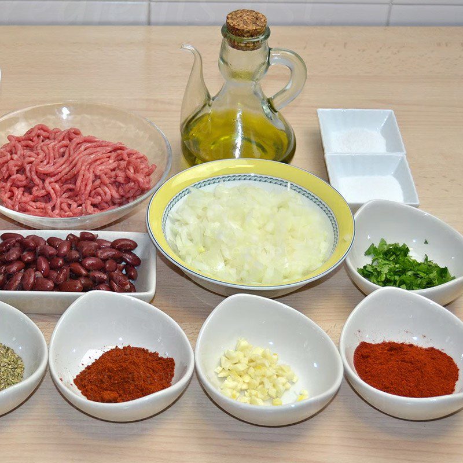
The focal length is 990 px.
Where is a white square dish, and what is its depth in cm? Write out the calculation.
Pixel: (371, 179)
Endpoints: (327, 171), (414, 186)
Apparent size = √((414 - 327)² + (186 - 171)²) = 88 px
Real size ≈ 8.0 cm
Distance = focal length · real size / apparent size = 990 · 8.0 / 88 = 90.0 cm
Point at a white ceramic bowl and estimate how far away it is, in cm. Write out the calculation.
Pixel: (280, 341)
Endpoints: (205, 320), (335, 392)
Apparent size = √((335 - 205)² + (392 - 320)²) = 149 px
Real size ≈ 11.1 cm
Distance = focal length · real size / apparent size = 990 · 11.1 / 149 = 73.8 cm
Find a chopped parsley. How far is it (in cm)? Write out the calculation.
Pixel: (402, 268)
Endpoints: (365, 254), (453, 279)
Apparent size = √((453 - 365)² + (279 - 254)²) = 91 px
Real size ≈ 7.4 cm
Distance = focal length · real size / apparent size = 990 · 7.4 / 91 = 80.5 cm
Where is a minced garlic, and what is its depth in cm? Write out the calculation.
Pixel: (254, 375)
Endpoints: (220, 362), (308, 394)
Apparent size = √((308 - 220)² + (394 - 362)²) = 94 px
Real size ≈ 6.9 cm
Distance = focal length · real size / apparent size = 990 · 6.9 / 94 = 72.7 cm
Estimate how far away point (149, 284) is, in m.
0.773
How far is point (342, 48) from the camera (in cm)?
111.0
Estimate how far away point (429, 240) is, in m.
0.850
